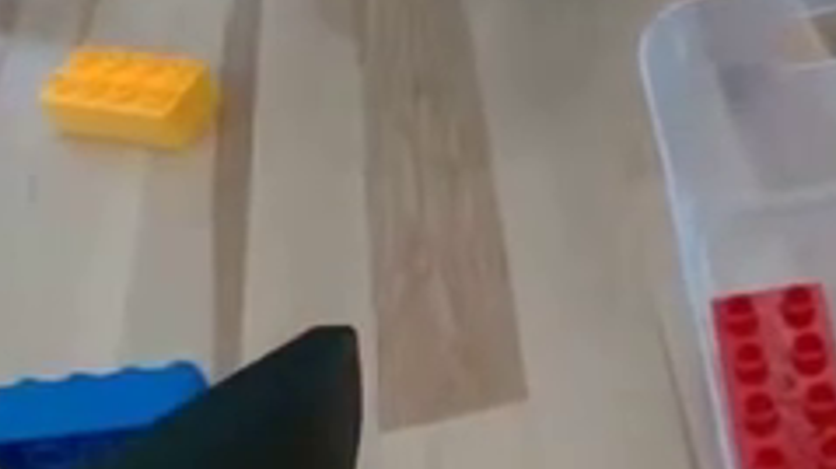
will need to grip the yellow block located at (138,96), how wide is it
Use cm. 3.6
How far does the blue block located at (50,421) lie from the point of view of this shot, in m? 0.320
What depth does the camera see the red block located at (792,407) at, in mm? 294
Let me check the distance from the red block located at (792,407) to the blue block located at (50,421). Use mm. 207
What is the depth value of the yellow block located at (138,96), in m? 0.438
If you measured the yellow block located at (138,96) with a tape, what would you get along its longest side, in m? 0.068
